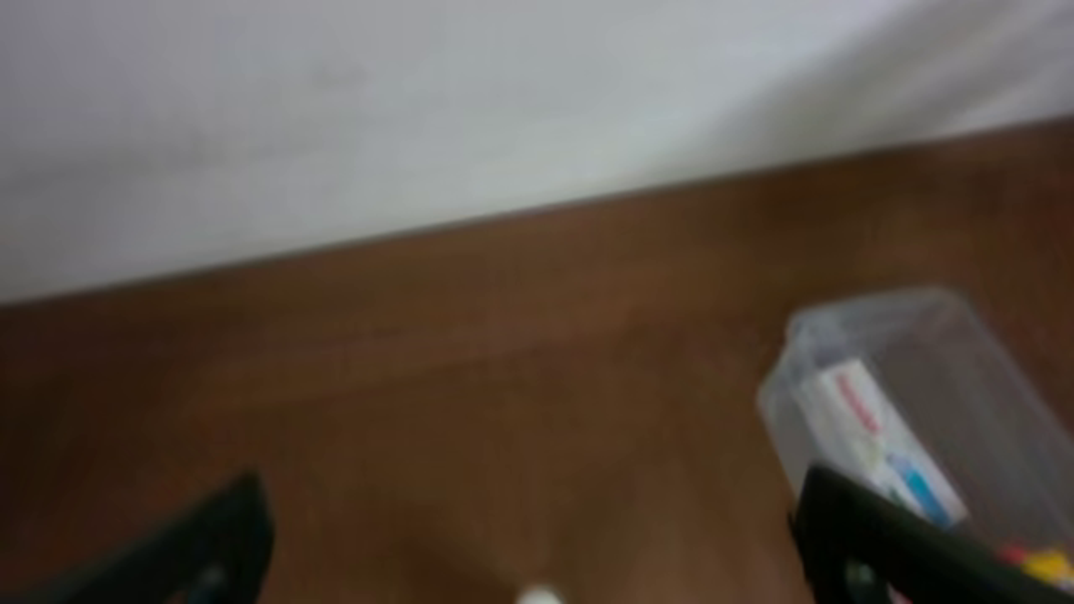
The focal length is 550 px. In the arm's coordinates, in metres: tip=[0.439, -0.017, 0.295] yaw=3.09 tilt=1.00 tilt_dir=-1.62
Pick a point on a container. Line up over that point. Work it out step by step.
Container: at (900, 401)
Where the gripper would land: (534, 596)
Error right in the picture ≈ 0.286 m
Error up in the picture ≈ 0.137 m
Picture right, in the arm's axes = (cos(yaw), sin(yaw)) = (cos(3.09), sin(3.09)) = (-0.999, 0.052)
Picture up, in the arm's axes = (-sin(yaw), cos(yaw)) = (-0.052, -0.999)
Move = error right × picture right + error up × picture up = 0.286 × (-0.999, 0.052) + 0.137 × (-0.052, -0.999) = (-0.293, -0.122) m
Goal = tip + move = (0.439, -0.017) + (-0.293, -0.122) = (0.146, -0.139) m
Distance to move = √((-0.293)² + (-0.122)²) = 0.317 m
Lined up before moving (within 0.02 m)? 0.317 ≥ 0.02, so no
